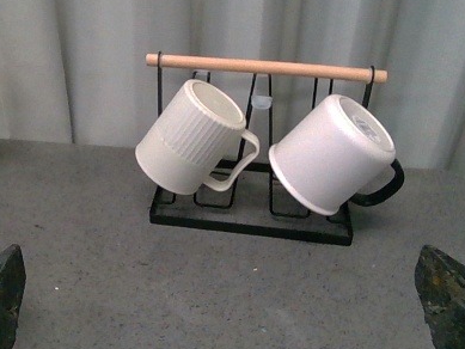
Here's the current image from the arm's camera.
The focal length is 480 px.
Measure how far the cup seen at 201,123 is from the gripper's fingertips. 35.8 cm
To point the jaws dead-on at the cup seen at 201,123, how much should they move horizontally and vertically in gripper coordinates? right 1.9 cm, then down 13.6 cm
